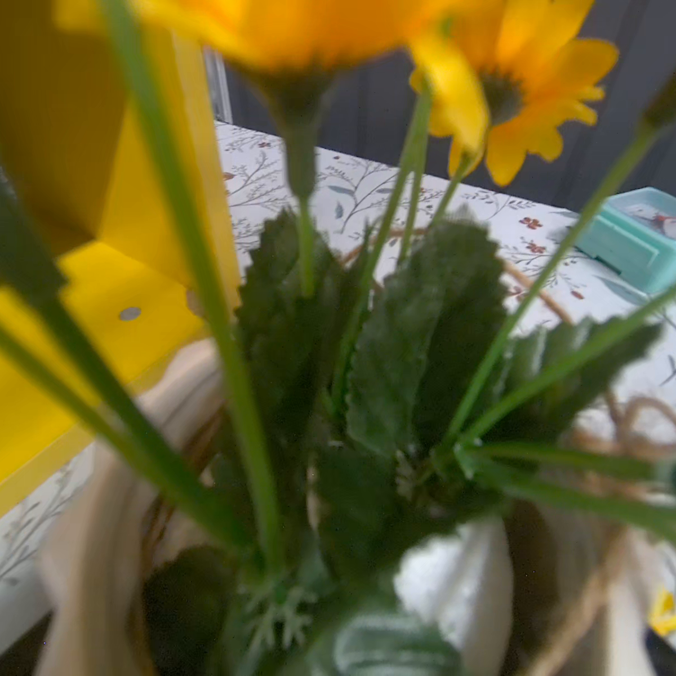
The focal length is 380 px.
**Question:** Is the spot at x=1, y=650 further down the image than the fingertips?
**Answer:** Yes.

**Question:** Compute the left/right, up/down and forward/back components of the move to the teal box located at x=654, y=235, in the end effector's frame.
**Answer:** 0.183 metres to the right / 0.038 metres up / 0.159 metres forward.

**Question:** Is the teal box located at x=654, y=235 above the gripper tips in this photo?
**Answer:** Yes.

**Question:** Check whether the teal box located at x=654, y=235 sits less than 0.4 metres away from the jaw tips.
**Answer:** Yes.

